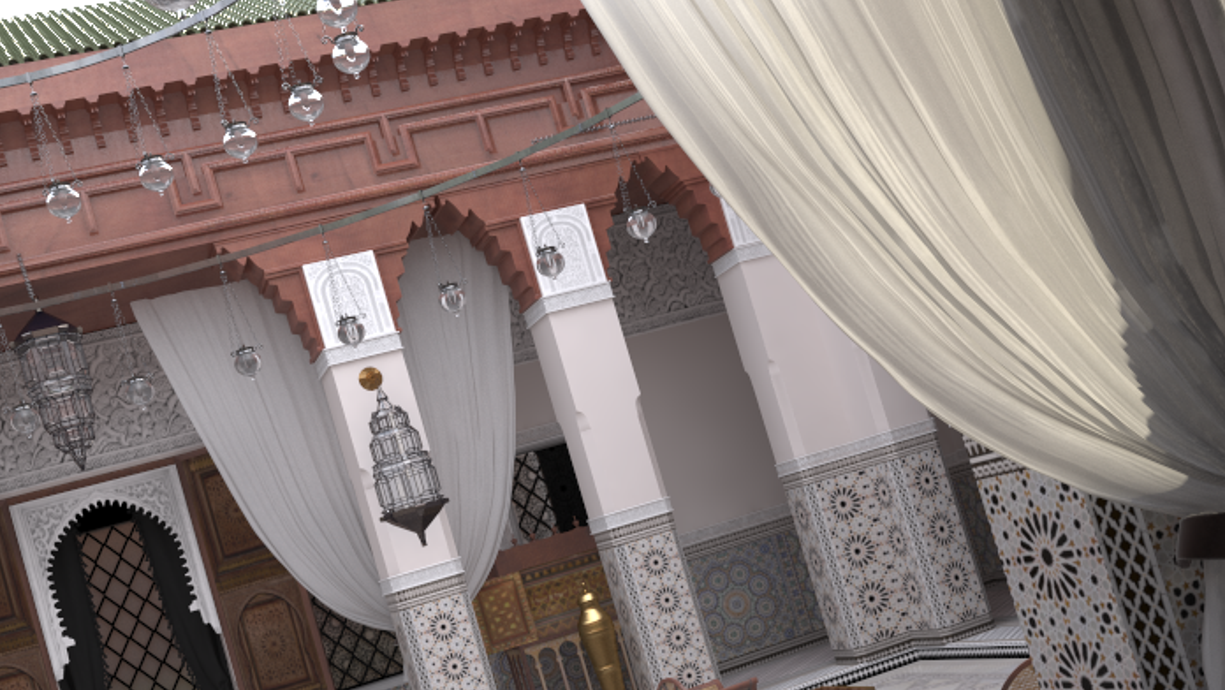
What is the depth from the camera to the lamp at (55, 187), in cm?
369.7
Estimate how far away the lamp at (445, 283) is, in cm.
439.3
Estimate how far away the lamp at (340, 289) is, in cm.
444.8
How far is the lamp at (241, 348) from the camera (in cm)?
445.4
